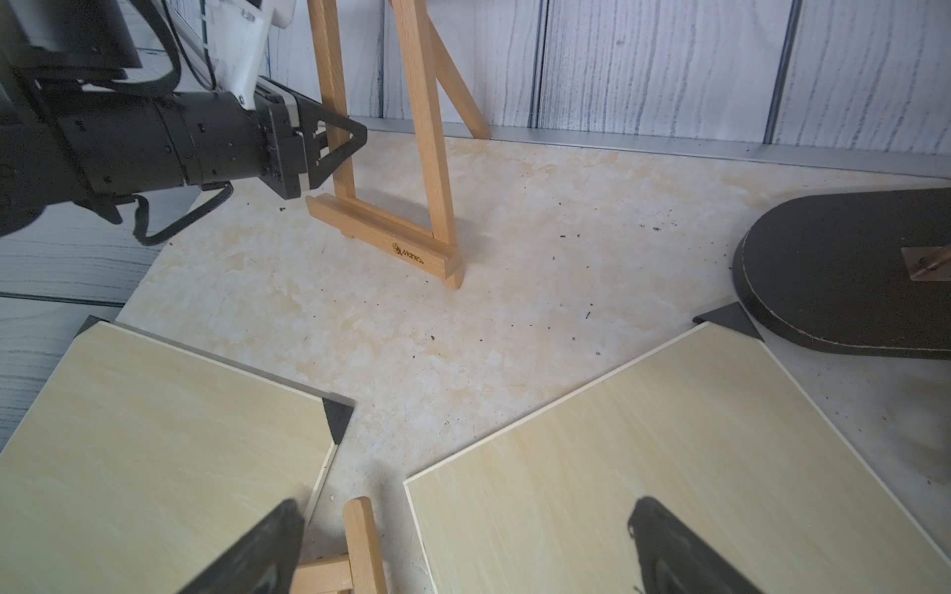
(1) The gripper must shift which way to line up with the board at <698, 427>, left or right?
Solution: right
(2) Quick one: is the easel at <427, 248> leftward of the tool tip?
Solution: yep
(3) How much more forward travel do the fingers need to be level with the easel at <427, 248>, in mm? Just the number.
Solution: 221
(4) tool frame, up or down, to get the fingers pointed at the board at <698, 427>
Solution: down
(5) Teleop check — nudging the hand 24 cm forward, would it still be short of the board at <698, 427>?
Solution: nope
